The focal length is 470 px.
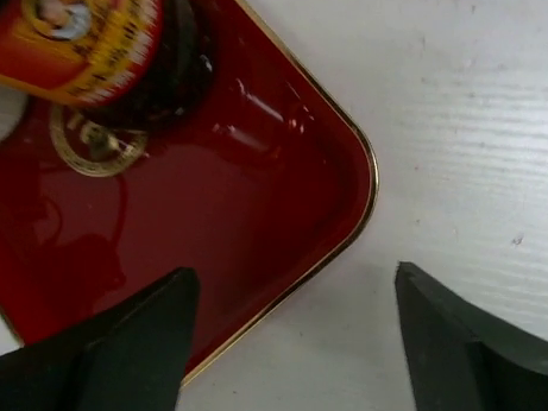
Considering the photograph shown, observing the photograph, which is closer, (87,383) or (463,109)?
(87,383)

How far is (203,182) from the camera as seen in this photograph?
0.20 m

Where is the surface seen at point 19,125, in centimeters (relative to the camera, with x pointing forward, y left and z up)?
(23.3, 12.2, 3.8)

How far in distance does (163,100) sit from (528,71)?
13.5 cm

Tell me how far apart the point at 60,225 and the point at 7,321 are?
48 millimetres

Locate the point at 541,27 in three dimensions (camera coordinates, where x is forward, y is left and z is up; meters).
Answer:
(0.160, -0.096, 0.064)

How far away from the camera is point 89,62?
0.478ft

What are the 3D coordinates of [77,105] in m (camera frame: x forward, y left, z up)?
(0.168, 0.068, 0.035)

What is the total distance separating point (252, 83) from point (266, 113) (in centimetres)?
1.4

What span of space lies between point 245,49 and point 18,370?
0.512 ft

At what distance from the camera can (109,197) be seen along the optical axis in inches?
8.51

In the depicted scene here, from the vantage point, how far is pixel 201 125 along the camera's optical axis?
202mm

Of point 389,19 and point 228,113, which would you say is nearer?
point 389,19

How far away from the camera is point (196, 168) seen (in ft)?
0.66

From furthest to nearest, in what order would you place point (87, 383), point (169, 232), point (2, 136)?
point (2, 136) > point (169, 232) > point (87, 383)

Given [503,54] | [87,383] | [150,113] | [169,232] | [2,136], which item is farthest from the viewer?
[2,136]

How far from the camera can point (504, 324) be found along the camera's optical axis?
0.09 metres

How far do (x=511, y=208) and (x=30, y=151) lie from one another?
21.4 cm

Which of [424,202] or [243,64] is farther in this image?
[243,64]

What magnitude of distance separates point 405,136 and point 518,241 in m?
0.06

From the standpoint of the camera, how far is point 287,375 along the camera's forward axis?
188mm

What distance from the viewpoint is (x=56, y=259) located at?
0.22 metres

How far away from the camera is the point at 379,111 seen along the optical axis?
0.18m
